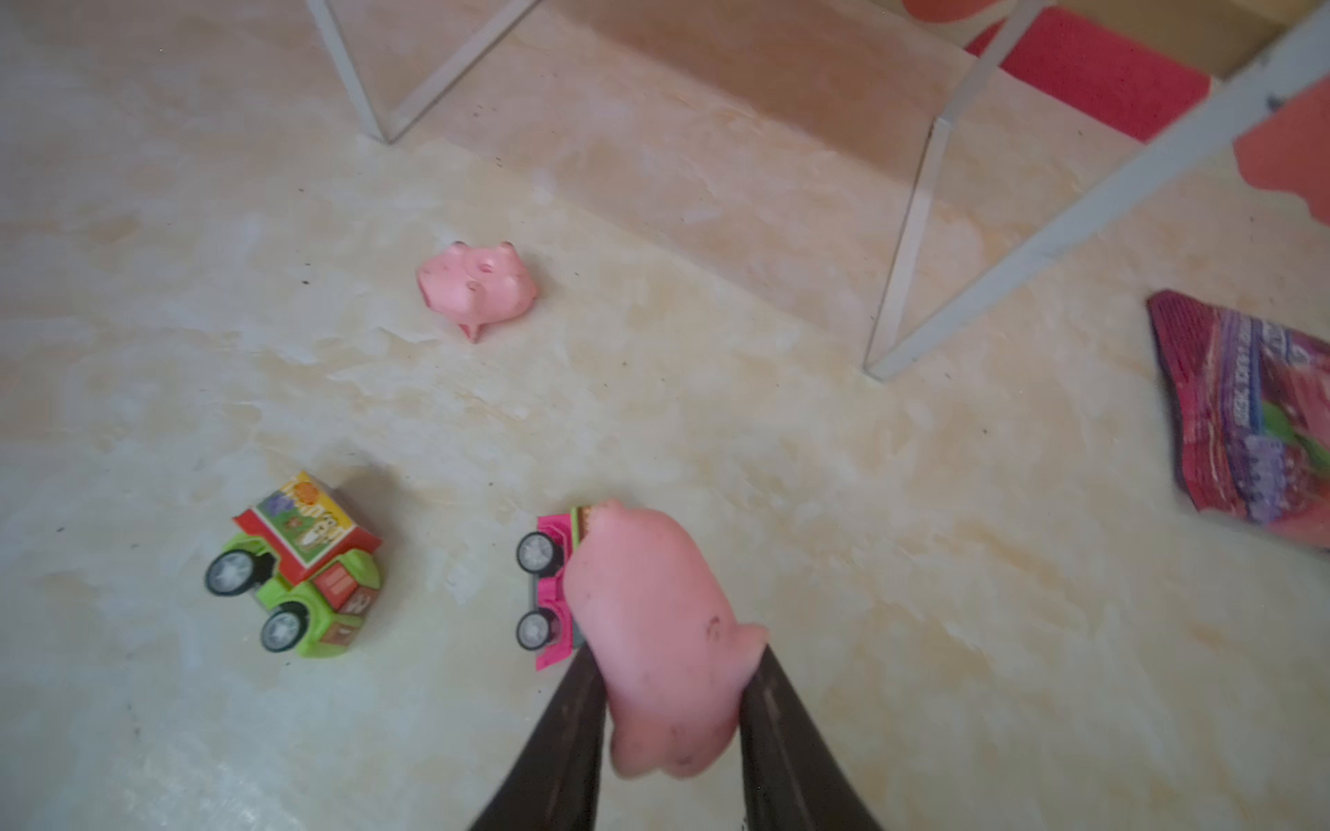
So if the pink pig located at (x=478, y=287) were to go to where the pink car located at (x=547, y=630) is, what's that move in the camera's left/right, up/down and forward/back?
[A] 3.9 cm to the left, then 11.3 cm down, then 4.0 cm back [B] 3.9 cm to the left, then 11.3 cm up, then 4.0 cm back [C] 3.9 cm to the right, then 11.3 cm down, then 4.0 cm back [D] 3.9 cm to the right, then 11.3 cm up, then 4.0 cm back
C
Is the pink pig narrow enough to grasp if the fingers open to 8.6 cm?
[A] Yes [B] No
A
